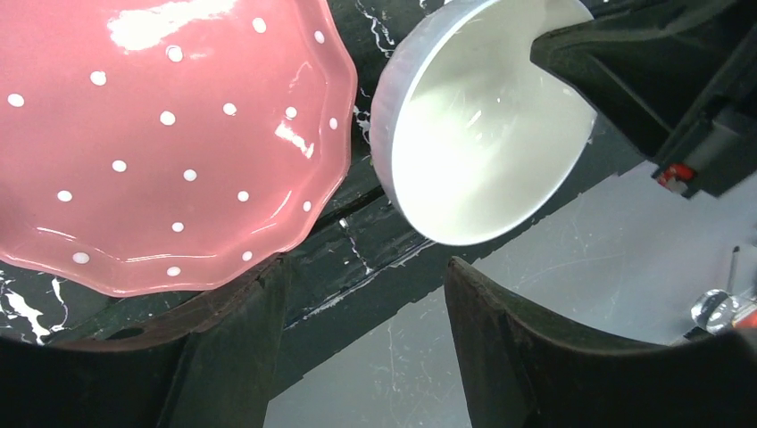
distance from fingertips to the pink plate located at x=170, y=134	5.1 in.
